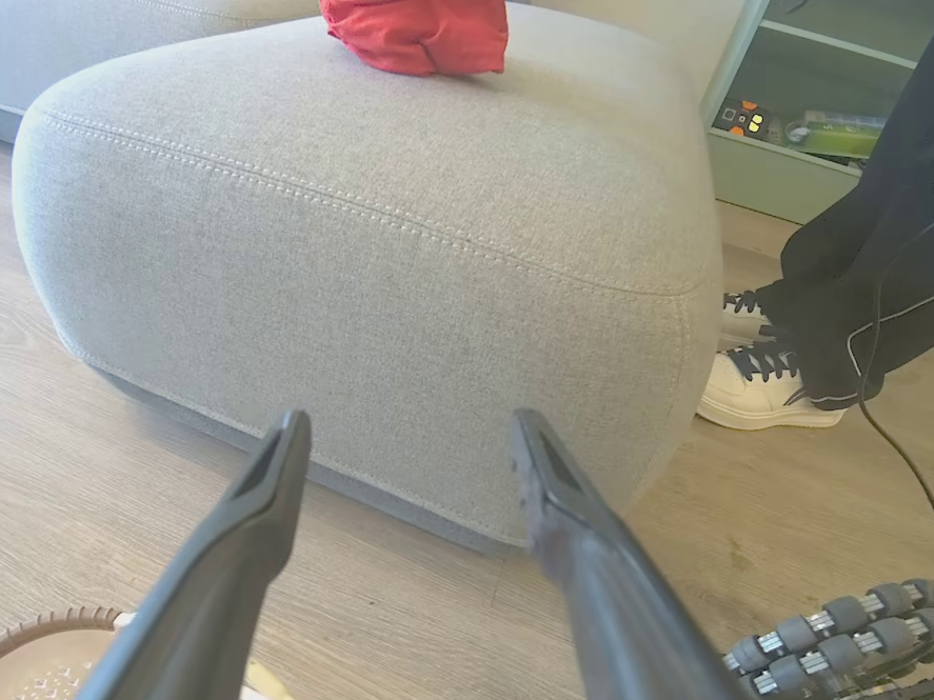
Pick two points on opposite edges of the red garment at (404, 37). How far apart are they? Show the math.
True size ≈ 14.0 cm
Edge pixels: (335, 37), (507, 37)
Size in the image = 507 - 335 = 172 px
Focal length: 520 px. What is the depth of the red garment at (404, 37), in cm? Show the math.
Distance = focal length * true size / size in the image = 520 * 14.0 / 172 = 42.3 cm
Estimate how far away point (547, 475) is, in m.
0.086
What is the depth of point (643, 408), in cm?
32.5
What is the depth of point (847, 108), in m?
1.380
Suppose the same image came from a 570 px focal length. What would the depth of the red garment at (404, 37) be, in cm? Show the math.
Distance = focal length * true size / size in the image = 570 * 14.0 / 172 = 46.4 cm
